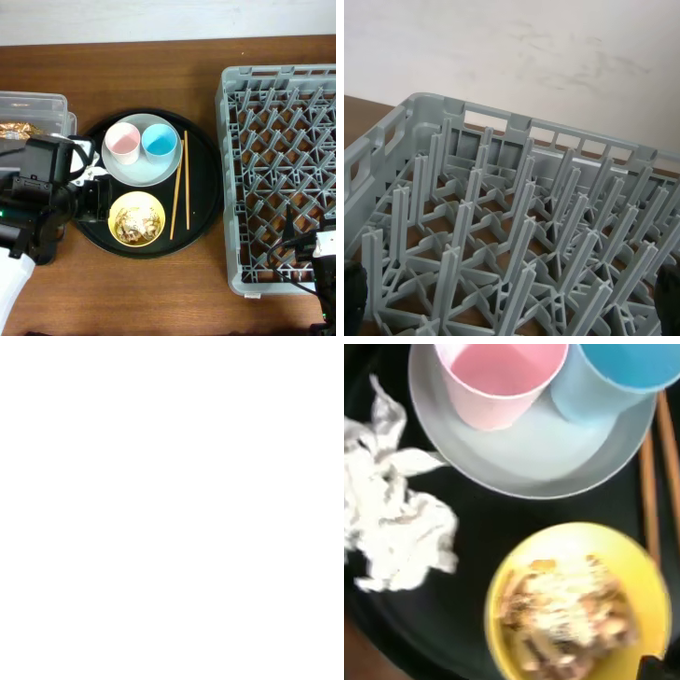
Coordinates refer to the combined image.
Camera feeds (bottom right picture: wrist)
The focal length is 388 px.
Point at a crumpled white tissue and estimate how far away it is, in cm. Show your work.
Pixel: (388, 516)
Edge pixels: (371, 375), (402, 589)
Size in the image = √((402 - 371)² + (589 - 375)²) = 216 px
True size ≈ 16.1 cm
Distance = focal length · true size / size in the image = 388 · 16.1 / 216 = 28.9 cm
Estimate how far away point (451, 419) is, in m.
0.30
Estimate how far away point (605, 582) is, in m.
0.29
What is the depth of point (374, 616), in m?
0.28
